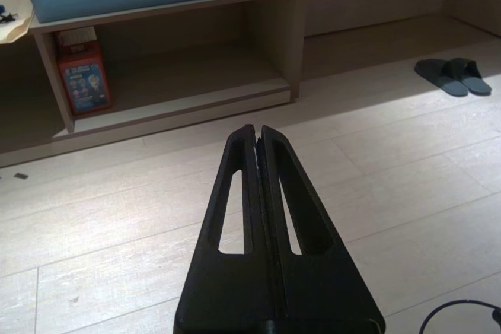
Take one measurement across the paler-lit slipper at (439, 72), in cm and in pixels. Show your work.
Actual size ≈ 23.0 cm
Endpoints: (420, 60), (467, 89)
Size in the image = sqrt((467 - 420)^2 + (89 - 60)^2) = 55 px
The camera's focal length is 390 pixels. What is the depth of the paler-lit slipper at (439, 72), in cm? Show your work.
Distance = focal length * actual size / size in the image = 390 * 23.0 / 55 = 163.1 cm
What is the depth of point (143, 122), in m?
1.30
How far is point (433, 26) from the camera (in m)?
1.96
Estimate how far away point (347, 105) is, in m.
1.45
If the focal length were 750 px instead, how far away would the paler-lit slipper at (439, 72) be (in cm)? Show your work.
Distance = focal length * actual size / size in the image = 750 * 23.0 / 55 = 313.6 cm
